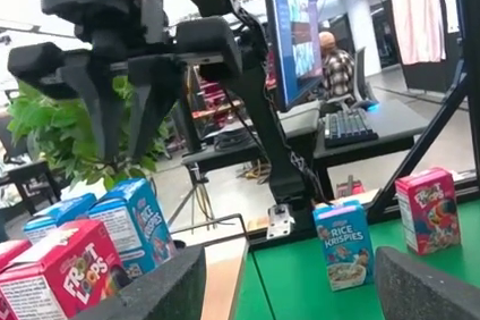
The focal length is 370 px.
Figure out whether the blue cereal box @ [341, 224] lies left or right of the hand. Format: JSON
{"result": "right"}
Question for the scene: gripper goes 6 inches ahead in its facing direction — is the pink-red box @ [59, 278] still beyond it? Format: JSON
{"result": false}
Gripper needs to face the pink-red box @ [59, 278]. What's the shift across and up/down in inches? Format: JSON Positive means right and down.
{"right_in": -5.4, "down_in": 2.9}
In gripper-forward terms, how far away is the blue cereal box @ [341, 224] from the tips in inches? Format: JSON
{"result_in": 15.2}
